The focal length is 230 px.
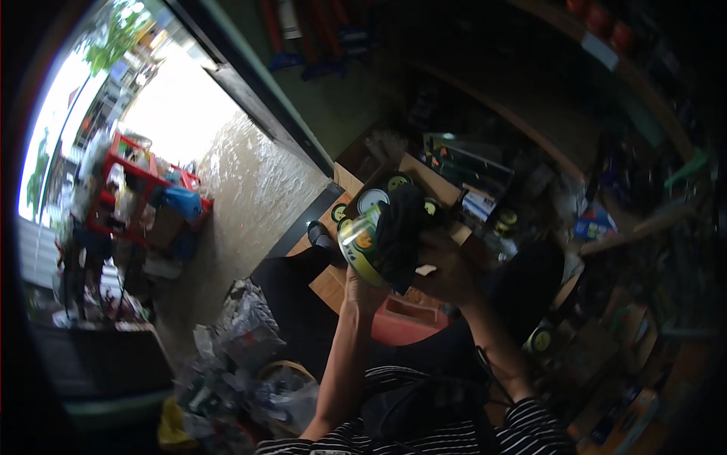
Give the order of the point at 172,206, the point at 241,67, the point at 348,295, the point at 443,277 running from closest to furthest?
the point at 443,277 < the point at 348,295 < the point at 241,67 < the point at 172,206

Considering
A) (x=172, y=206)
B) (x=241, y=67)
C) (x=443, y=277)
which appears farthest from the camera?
(x=172, y=206)

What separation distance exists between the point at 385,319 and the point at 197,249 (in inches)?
55.72

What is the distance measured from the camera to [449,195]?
0.76m

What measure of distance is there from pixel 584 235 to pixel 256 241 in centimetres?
166.0

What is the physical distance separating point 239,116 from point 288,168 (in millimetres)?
968

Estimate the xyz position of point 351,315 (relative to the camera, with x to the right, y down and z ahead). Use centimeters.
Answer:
(-4.1, 13.7, 37.0)

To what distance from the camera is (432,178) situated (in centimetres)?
77.5

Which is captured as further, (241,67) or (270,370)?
(270,370)

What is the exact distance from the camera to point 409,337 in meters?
0.57

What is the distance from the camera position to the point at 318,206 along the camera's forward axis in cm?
120.8

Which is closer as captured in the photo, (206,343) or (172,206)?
(206,343)

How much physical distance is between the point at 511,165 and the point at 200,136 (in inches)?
96.22

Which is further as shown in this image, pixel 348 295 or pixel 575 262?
pixel 575 262

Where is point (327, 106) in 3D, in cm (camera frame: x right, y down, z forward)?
(-17.3, -45.2, 72.7)

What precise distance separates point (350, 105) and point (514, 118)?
1.898ft

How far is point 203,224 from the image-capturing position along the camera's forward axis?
50.21 inches

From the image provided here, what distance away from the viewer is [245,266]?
1229 mm

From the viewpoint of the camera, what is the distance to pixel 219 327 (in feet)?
3.34

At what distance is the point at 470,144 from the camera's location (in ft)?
2.56

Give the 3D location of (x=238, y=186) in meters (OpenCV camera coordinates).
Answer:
(-0.947, -0.323, 1.380)

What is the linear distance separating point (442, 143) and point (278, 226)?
96.5cm

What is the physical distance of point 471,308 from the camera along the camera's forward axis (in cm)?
30.3
